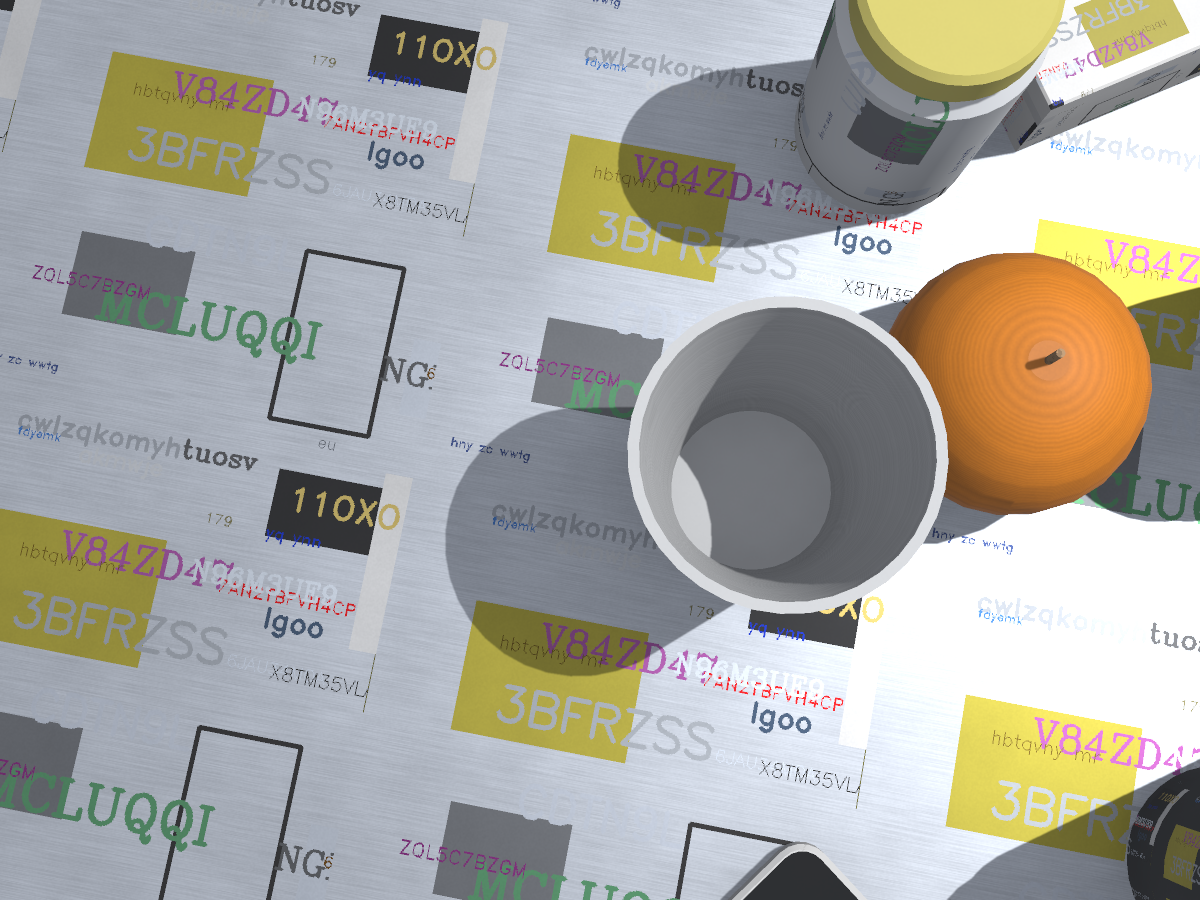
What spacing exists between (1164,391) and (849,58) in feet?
0.554

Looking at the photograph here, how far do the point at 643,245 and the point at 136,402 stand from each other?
0.586 ft

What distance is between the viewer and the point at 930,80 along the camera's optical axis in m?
0.355

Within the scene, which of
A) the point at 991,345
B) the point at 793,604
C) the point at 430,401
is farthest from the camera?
the point at 430,401

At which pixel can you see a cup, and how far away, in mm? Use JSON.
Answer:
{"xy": [787, 455], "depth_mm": 448}

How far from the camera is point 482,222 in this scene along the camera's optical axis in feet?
1.521

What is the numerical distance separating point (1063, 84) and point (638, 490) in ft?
0.654

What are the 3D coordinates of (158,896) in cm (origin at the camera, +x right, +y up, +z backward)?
(-14.1, -14.3, -43.5)

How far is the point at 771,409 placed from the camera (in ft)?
1.462

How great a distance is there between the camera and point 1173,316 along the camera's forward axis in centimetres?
45.7

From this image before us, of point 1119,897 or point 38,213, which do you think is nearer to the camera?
point 1119,897

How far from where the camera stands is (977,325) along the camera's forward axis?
0.387 metres

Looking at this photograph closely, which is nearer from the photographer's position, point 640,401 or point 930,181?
point 640,401

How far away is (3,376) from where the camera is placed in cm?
45.8

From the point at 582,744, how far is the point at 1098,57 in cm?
27.3

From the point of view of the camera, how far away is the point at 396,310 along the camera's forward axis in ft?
1.508

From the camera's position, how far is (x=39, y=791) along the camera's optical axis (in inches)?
17.31

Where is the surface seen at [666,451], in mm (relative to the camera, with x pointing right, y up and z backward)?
(20, 0, -418)
